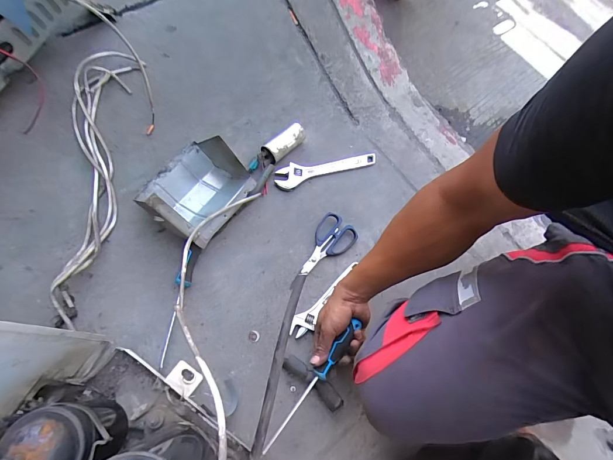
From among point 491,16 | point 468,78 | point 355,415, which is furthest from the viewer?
point 491,16

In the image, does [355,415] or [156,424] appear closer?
[156,424]

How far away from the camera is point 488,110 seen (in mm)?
1026

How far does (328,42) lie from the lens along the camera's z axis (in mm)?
830

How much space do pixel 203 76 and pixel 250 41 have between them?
141mm

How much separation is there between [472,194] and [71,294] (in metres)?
0.672

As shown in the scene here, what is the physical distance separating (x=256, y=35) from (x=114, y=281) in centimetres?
62.6

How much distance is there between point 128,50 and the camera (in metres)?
0.678

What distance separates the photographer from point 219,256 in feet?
2.139

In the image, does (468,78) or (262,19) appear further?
(468,78)

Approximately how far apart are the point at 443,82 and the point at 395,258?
836mm

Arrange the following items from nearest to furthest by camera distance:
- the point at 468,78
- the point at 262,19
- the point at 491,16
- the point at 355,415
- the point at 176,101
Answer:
the point at 355,415 < the point at 176,101 < the point at 262,19 < the point at 468,78 < the point at 491,16

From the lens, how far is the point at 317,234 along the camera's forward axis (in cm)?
68.8

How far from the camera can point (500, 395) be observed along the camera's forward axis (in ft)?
1.153

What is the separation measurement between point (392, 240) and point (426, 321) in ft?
0.403

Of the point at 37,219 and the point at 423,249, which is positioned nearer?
the point at 423,249

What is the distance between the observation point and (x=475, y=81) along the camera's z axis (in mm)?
1059

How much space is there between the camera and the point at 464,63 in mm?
1083

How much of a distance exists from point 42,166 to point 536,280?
0.857 m

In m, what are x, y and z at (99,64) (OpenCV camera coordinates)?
(-0.439, -0.351, 0.702)

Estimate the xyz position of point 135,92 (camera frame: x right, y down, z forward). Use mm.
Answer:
(-369, -297, 712)

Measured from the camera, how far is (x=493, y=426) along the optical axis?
37.1 cm

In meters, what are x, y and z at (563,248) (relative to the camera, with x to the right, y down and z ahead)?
(0.297, 0.021, 0.381)
